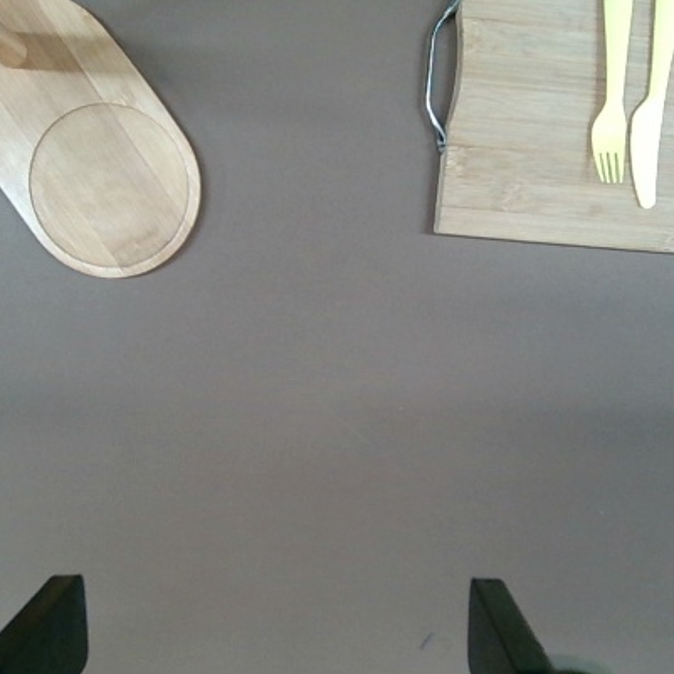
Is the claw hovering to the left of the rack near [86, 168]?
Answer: No
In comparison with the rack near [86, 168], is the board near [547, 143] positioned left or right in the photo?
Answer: Right
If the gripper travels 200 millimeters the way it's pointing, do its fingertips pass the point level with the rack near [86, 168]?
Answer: No
